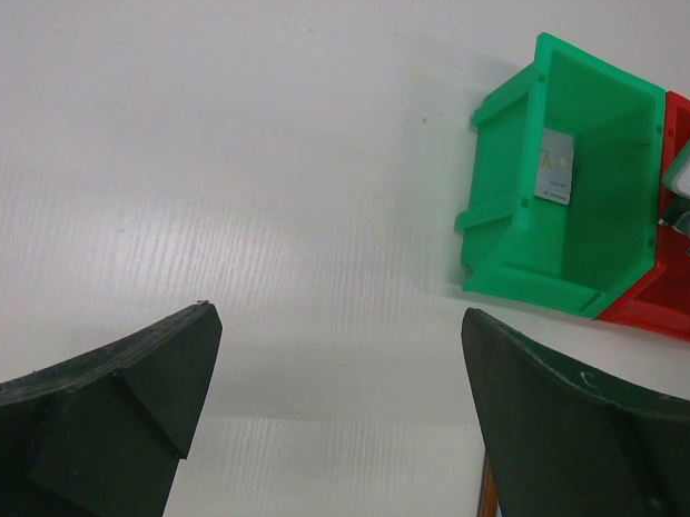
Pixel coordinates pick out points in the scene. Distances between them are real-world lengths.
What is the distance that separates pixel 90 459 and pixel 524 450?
0.086m

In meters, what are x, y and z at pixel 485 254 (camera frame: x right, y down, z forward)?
(0.095, -0.003, 0.294)

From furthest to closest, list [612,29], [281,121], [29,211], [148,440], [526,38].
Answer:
[612,29] > [526,38] > [281,121] > [29,211] > [148,440]

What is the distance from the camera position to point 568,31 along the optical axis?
0.398 metres

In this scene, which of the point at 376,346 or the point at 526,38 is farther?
the point at 526,38

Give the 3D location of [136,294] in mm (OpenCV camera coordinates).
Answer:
(-129, 22, 269)

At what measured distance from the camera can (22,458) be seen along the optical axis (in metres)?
0.063

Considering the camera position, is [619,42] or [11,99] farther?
[619,42]

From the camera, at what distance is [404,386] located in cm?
31.5

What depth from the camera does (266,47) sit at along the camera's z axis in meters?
0.310

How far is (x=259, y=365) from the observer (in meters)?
0.286

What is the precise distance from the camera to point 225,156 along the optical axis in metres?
0.294

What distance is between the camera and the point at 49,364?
252mm

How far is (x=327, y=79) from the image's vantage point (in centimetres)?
32.1

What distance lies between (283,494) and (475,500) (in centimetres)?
14.7

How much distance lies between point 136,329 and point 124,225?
0.214 feet

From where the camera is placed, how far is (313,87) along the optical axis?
0.317m

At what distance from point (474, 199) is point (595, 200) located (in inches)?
4.06

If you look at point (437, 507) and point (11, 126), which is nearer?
point (11, 126)

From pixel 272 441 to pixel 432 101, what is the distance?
278 millimetres

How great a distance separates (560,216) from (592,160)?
51mm

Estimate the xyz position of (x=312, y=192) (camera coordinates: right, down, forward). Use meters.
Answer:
(-0.023, -0.046, 0.308)

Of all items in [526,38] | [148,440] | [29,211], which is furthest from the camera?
[526,38]
